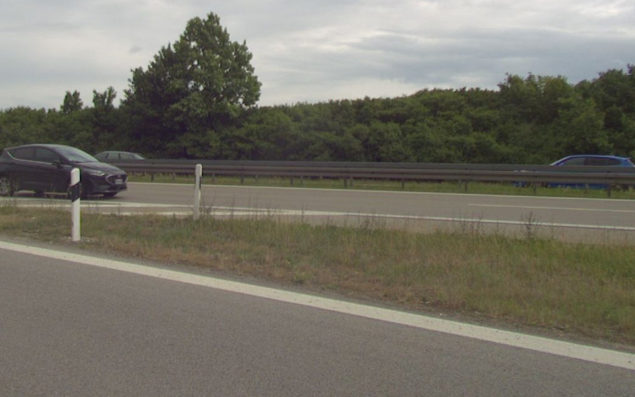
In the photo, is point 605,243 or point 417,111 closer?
point 605,243

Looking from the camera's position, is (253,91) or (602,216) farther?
(253,91)

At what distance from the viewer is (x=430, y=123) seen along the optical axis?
41.5 m

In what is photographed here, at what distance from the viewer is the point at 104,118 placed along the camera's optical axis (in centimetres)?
5004

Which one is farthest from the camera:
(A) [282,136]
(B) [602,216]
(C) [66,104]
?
(C) [66,104]

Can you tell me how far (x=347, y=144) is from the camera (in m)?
40.3

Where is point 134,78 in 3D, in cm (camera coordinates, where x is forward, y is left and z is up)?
(4728, 1469, 936)

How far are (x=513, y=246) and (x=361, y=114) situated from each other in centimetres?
3610

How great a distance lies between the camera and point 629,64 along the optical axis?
40.5 metres

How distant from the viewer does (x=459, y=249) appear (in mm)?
8973

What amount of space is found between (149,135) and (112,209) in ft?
113

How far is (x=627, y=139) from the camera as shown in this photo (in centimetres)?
3748

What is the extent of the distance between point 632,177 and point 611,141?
19.3m

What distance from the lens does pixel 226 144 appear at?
44.2 meters

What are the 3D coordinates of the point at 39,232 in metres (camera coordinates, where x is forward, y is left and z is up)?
(9.55, 4.54, -0.58)

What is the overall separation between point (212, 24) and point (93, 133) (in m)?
13.2

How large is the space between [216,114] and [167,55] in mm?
5898

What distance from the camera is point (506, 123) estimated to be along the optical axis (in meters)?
41.7

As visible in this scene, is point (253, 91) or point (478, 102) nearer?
point (478, 102)

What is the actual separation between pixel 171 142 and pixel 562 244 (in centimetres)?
3978

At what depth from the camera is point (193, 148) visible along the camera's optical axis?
46.1 metres

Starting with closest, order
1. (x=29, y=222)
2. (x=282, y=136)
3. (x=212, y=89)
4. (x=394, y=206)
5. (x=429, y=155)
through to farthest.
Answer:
1. (x=29, y=222)
2. (x=394, y=206)
3. (x=429, y=155)
4. (x=282, y=136)
5. (x=212, y=89)

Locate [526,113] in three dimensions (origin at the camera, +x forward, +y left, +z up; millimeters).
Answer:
(42472, -13221, 5420)
